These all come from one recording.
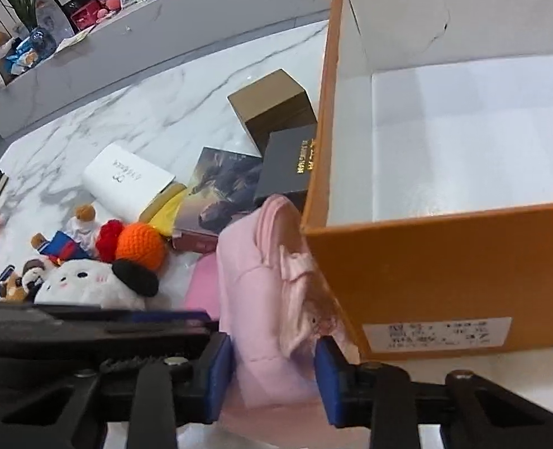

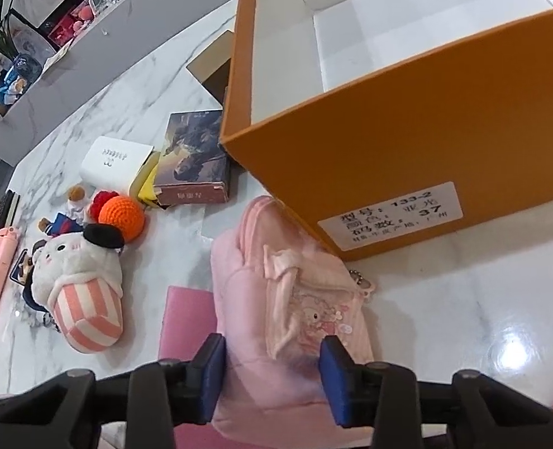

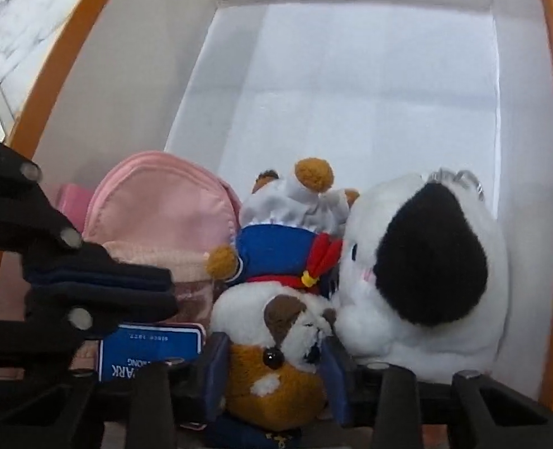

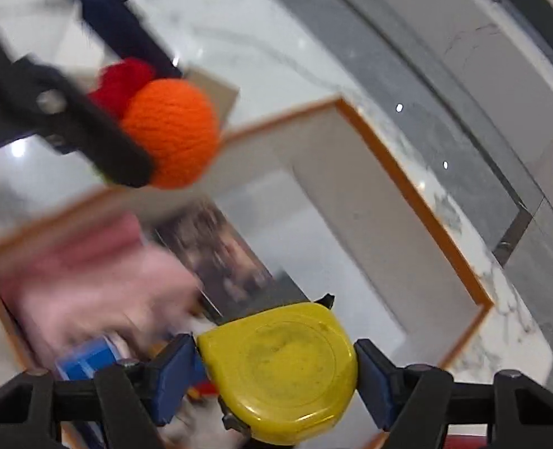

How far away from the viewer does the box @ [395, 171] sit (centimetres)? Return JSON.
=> {"result_cm": 32.1}
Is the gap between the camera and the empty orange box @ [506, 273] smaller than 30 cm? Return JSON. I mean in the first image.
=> {"result": true}
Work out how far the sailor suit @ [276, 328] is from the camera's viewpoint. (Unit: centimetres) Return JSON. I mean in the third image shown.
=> {"result_cm": 13.4}
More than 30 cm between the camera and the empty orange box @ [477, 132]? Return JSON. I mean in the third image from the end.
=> {"result": false}
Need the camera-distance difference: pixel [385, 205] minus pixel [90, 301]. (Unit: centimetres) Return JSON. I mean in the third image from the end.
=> {"result_cm": -9.4}
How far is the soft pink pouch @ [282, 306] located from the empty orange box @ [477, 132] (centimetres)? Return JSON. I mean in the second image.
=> {"result_cm": 10.2}
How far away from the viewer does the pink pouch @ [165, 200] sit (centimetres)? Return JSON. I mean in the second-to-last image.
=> {"result_cm": 17.7}
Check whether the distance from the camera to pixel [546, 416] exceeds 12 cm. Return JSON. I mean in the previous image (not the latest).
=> {"result": false}
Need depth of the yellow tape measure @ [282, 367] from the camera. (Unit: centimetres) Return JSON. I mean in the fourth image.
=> {"result_cm": 12.0}
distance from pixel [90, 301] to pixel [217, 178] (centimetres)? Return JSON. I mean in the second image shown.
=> {"result_cm": 13.2}
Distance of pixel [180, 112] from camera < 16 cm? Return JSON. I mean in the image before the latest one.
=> {"result": false}
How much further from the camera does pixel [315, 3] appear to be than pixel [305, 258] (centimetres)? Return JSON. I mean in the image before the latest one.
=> {"result_cm": 11.3}
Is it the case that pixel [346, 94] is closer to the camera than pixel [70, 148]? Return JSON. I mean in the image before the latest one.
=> {"result": false}
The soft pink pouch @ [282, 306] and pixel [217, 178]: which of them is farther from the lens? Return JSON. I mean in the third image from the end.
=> {"result": "pixel [217, 178]"}
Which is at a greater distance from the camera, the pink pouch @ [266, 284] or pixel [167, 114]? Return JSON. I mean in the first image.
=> {"result": "pixel [167, 114]"}
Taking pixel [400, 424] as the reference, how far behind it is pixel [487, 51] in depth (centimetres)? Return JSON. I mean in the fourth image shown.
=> {"result_cm": 123.5}
